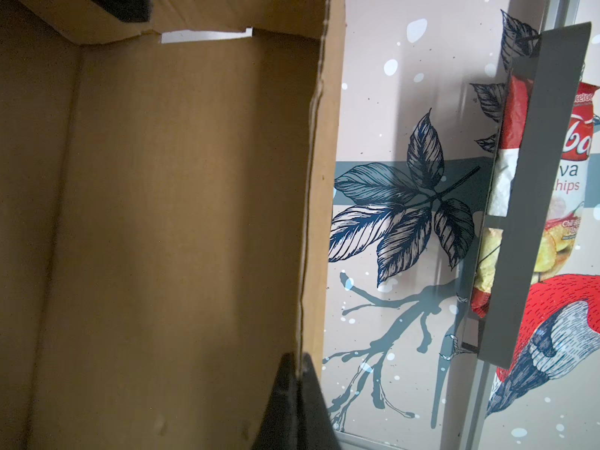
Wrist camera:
the depth at the point at x=376, y=338?
584 millimetres.
the depth at the point at x=533, y=256?
308 millimetres.
the depth at the point at x=411, y=366?
575 millimetres.
